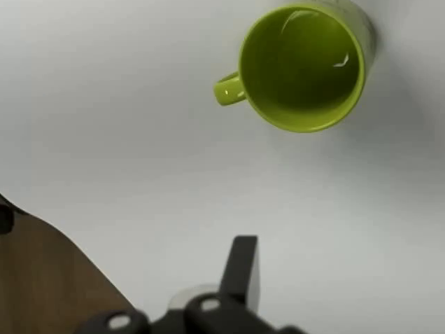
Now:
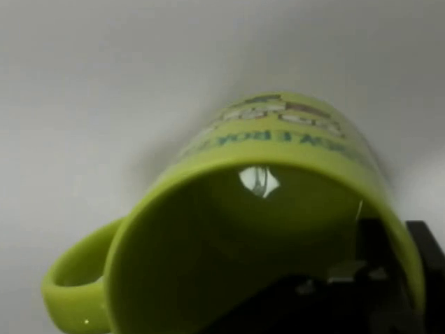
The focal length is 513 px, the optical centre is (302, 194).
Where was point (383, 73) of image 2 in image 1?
[377, 62]
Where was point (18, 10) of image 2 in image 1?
[205, 53]
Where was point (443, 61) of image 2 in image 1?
[405, 53]
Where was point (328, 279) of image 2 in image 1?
on the gripper
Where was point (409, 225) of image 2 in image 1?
on the gripper
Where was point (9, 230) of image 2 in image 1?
[206, 158]
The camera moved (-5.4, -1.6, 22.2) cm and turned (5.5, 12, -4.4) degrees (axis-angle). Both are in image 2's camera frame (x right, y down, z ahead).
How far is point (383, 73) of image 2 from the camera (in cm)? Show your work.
Same point in image 1: (377, 62)
Lens distortion: small
Corrected for the turn = (377, 62) rotated by (-5.5, -12, 4.4) degrees = (276, 116)
Parallax in x = 276 - 383 = -107 px
Pixels from centre = 276 - 302 = -26 px
Depth = (focal length * move right - pixels from centre * move ahead) / parallax = (513 * (-5.4) - (-26) * 22.2) / (-107) = (-2770.2 - (-577.2)) / (-107) = -2193 / (-107) = 20.5 cm
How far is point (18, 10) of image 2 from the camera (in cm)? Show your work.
Same point in image 1: (205, 53)
Lens distortion: small
Corrected for the turn = (205, 53) rotated by (-5.5, -12, 4.4) degrees = (101, 86)
Parallax in x = 101 - 18 = 83 px
Pixels from centre = 101 - 302 = -201 px
Depth = (focal length * move right - pixels from centre * move ahead) / parallax = (513 * (-5.4) - (-201) * 22.2) / 83 = (-2770.2 - (-4462.2)) / 83 = 1692 / 83 = 20.4 cm
